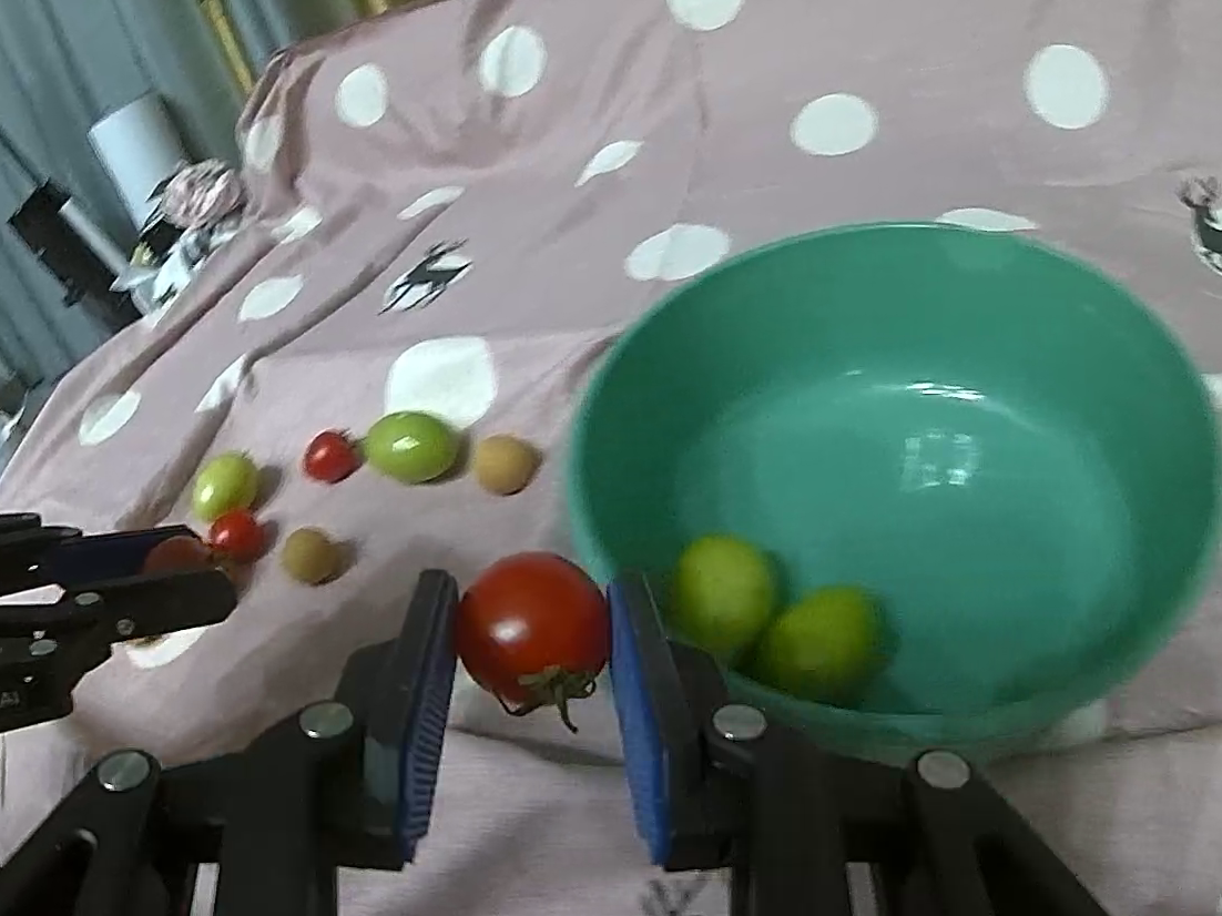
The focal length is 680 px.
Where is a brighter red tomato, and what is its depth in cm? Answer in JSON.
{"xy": [531, 628], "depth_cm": 10.6}
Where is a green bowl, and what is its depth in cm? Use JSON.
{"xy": [900, 274], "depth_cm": 24.4}
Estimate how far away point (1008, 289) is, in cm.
21.4
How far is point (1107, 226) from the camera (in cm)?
30.7
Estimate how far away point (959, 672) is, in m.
0.177
